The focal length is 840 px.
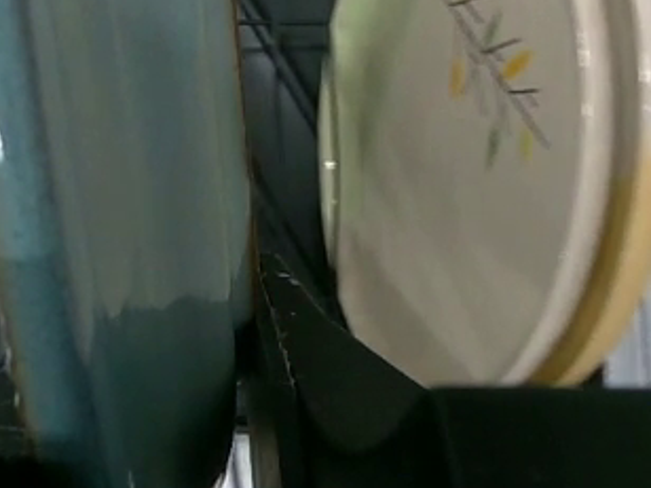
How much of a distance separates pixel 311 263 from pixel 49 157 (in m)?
0.360

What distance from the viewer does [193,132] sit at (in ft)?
0.313

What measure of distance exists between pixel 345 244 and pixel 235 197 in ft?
0.939

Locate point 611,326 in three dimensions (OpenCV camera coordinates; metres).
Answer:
(0.076, 0.021, 0.242)

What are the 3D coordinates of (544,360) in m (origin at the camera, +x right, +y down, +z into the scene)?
(0.061, 0.032, 0.254)

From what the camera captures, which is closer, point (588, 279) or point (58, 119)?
point (58, 119)

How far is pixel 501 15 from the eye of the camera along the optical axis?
26.9cm

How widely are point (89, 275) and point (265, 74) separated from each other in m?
0.367

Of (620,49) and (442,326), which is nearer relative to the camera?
(620,49)

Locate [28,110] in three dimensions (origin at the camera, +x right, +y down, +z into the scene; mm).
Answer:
(-23, -10, 61)

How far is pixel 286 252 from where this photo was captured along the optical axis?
0.420 metres

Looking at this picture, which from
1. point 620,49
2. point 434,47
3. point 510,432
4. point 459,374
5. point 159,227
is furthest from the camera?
point 434,47

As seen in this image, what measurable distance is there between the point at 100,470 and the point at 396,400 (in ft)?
0.095

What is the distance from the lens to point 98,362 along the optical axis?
0.229 feet

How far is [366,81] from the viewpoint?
0.383 m

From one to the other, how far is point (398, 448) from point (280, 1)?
1.340ft

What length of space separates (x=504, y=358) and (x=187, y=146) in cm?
18.8

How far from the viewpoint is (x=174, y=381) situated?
88 mm

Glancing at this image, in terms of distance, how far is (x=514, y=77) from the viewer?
26.3 centimetres

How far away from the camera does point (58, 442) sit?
0.065m

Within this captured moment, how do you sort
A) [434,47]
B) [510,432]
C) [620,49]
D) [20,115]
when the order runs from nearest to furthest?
[510,432]
[20,115]
[620,49]
[434,47]

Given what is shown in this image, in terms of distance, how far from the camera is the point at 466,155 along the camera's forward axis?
0.960ft

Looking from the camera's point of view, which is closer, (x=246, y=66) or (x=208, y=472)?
(x=208, y=472)
